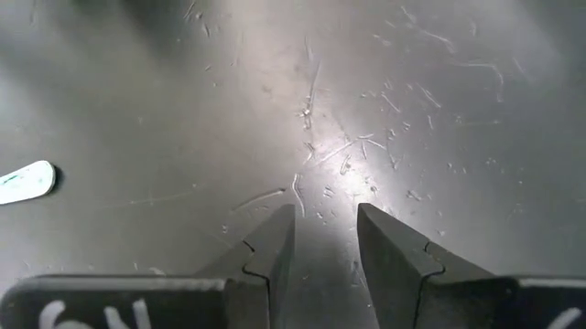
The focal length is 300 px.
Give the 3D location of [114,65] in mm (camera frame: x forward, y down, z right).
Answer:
(191, -66, -119)

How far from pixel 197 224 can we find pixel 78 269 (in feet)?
0.222

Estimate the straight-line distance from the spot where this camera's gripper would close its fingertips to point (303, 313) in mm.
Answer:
65

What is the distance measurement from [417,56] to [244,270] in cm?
17.1

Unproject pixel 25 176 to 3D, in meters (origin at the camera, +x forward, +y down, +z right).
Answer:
(0.174, 0.006, -0.161)

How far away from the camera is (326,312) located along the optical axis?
144 mm

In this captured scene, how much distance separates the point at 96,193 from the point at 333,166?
136mm

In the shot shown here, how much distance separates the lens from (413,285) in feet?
0.215

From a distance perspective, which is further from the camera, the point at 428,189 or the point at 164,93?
the point at 164,93

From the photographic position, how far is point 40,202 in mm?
169

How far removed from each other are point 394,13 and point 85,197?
0.218 m

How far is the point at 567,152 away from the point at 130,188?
0.241 metres

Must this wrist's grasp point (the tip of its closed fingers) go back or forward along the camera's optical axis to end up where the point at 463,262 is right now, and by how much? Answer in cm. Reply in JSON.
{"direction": "back", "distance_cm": 4.5}

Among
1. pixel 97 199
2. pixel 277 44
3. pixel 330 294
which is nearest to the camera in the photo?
pixel 330 294

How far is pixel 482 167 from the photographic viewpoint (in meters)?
0.159

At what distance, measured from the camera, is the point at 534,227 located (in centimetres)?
14.9

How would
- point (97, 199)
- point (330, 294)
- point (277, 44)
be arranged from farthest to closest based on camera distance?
1. point (277, 44)
2. point (97, 199)
3. point (330, 294)

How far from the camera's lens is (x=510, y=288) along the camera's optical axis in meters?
0.039

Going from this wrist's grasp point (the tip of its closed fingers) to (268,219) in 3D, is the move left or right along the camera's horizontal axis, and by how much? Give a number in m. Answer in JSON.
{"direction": "left", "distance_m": 0.019}

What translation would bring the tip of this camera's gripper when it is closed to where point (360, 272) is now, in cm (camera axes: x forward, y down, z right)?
(3.9, 3.5, 2.1)

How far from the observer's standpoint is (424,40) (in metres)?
0.183

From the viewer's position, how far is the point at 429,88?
0.174 meters

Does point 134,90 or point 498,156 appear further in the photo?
point 134,90

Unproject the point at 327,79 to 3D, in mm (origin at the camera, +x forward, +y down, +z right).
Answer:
(180, -53, 18)

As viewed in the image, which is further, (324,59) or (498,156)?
(324,59)

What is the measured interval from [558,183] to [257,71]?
177mm

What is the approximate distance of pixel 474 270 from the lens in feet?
0.202
